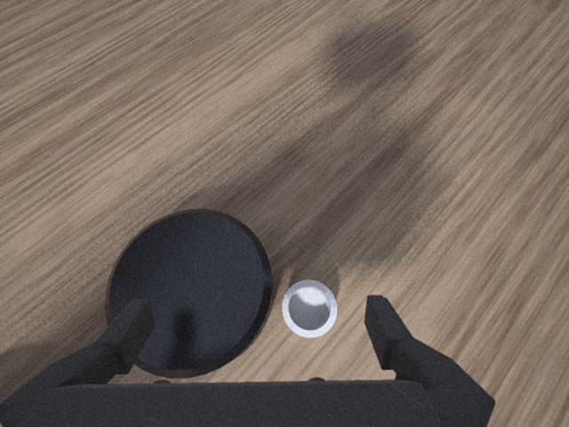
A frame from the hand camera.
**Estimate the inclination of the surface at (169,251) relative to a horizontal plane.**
0°

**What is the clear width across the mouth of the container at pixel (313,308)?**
0.9 inches

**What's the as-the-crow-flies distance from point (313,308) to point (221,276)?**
2.4 inches

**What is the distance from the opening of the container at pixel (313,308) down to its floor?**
0.5 inches

